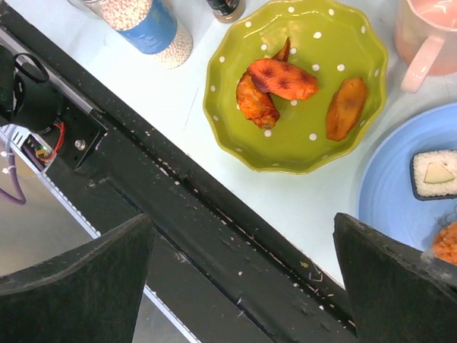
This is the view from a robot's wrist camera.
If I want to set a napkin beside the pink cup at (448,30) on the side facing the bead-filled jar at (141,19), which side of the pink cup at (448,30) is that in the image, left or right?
left
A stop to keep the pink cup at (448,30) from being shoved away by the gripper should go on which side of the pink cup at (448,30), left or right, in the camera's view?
right
